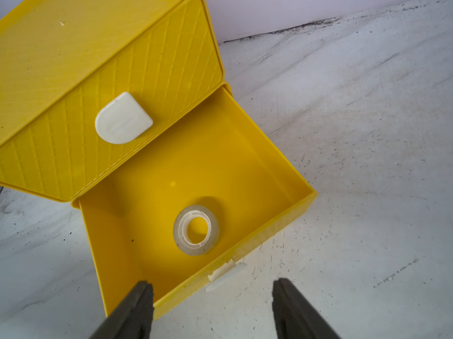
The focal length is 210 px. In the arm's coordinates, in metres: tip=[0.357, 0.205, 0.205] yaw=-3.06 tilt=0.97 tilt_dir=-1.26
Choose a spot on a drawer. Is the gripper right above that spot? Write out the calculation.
Drawer: pixel (212, 163)
Spot straight below the gripper: (259, 288)
Gap right in the picture ≈ -0.032 m
Gap up in the picture ≈ 0.123 m
Picture right, in the arm's axes = (cos(yaw), sin(yaw)) = (cos(-3.06), sin(-3.06)) = (-0.997, -0.082)
Picture up, in the arm's axes = (-sin(yaw), cos(yaw)) = (0.082, -0.997)
Move = gap right × picture right + gap up × picture up = -0.032 × (-0.997, -0.082) + 0.123 × (0.082, -0.997) = (0.042, -0.120) m
Target = tip + move = (0.357, 0.205) + (0.042, -0.120) = (0.399, 0.085) m
Distance to move = √(0.042² + (-0.120)²) = 0.127 m
Lined up (within 0.02 m)? 0.127 ≥ 0.02, so no
